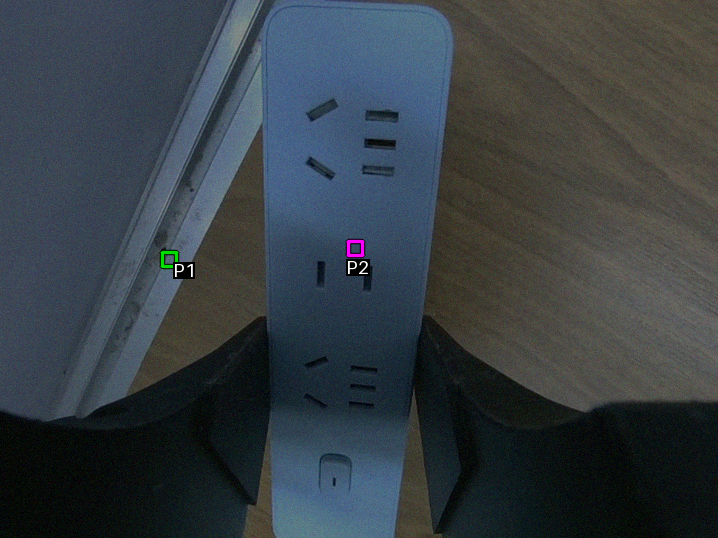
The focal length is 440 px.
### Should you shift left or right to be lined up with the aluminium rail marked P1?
left

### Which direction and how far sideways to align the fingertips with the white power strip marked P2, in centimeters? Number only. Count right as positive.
0.4

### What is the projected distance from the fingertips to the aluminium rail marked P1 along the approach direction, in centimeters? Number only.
3.7

